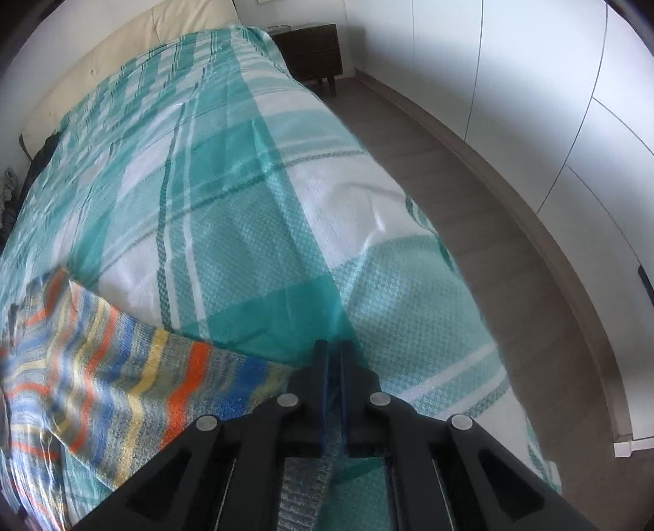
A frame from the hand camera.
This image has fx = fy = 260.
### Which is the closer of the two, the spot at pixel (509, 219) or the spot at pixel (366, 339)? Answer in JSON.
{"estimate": "spot at pixel (366, 339)"}

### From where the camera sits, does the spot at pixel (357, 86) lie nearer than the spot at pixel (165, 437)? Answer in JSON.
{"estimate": false}

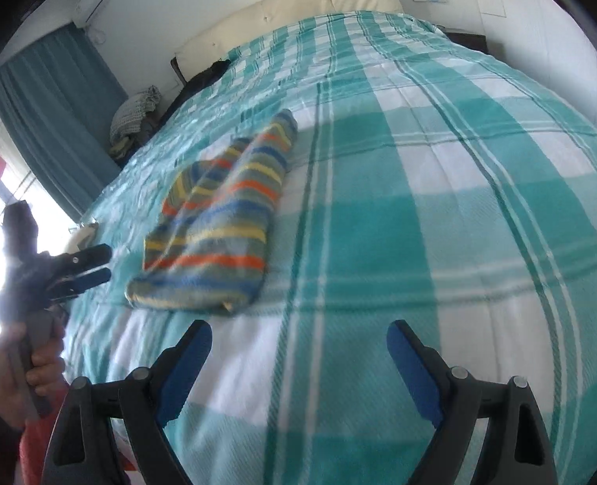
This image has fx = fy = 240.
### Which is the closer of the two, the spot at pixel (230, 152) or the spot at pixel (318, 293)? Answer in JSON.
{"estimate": "spot at pixel (318, 293)"}

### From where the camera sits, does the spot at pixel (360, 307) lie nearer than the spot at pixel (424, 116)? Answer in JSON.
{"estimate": true}

